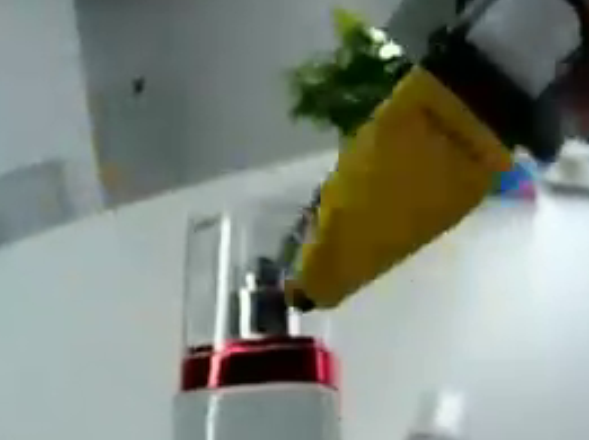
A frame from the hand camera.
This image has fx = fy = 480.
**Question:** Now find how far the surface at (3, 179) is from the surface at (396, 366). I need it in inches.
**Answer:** About 67.0 inches.

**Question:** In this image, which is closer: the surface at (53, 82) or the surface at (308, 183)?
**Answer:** The surface at (308, 183), by the look of it.

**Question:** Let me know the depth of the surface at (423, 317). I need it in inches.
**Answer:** I'd say 14.4 inches.

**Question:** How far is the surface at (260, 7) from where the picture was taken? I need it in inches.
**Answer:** I'd say 95.0 inches.

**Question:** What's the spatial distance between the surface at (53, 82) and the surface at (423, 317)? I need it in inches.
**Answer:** Approximately 102.5 inches.

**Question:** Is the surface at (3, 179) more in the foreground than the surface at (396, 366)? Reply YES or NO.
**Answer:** NO

